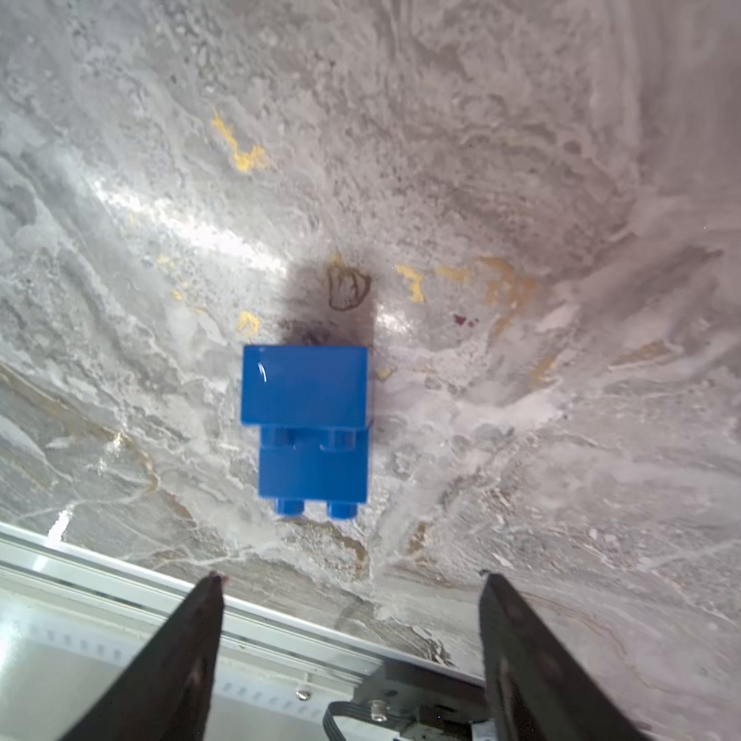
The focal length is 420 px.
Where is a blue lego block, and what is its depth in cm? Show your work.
Position in the image: (305, 387)
Endpoints: (304, 504), (307, 346)
Size in the image = sqrt((307 - 304)^2 + (504 - 346)^2) = 158 px
Actual size ≈ 4.2 cm
Distance = focal length * actual size / size in the image = 420 * 4.2 / 158 = 11.2 cm
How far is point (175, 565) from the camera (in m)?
0.215
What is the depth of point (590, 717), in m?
0.060
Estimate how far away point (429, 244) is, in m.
0.112
